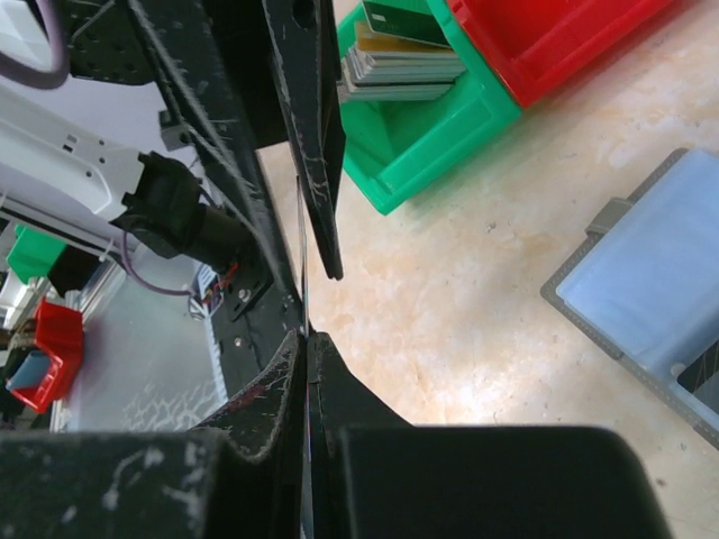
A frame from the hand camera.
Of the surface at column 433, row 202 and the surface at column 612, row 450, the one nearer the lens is the surface at column 612, row 450.
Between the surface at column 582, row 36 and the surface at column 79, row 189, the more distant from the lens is the surface at column 79, row 189.
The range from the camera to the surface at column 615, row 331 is 244 mm.
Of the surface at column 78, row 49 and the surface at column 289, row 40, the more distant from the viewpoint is the surface at column 78, row 49.
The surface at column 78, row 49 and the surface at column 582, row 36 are 286 mm apart.
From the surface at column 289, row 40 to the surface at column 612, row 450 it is 141 mm.
